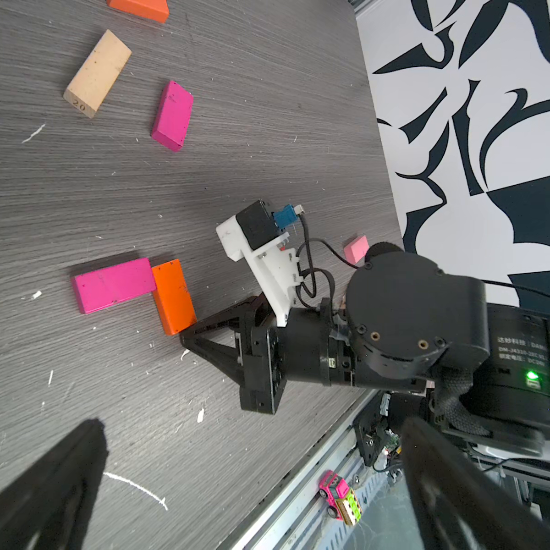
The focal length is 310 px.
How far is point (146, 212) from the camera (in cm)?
29.1
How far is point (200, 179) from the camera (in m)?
0.34
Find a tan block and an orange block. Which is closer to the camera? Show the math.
Tan block: pixel (86, 92), depth ≈ 25.1 cm
Orange block: pixel (171, 296), depth ≈ 27.8 cm
Depths: 25.1 < 27.8
Closer to the camera: tan block
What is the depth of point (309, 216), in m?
0.47
